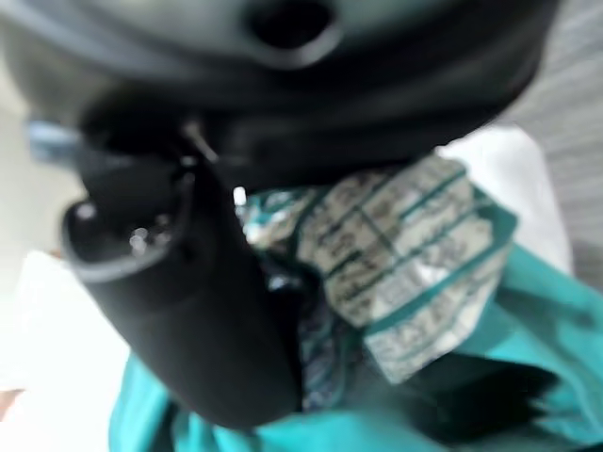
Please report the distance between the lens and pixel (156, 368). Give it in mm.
Approximately 81 millimetres
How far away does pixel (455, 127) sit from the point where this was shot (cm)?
Approximately 6.2 centimetres
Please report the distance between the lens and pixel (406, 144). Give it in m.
Approximately 0.064 metres
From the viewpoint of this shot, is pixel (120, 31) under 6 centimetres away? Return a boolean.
True
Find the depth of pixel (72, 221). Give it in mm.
Approximately 69 millimetres
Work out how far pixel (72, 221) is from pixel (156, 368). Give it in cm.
Approximately 4.5 centimetres
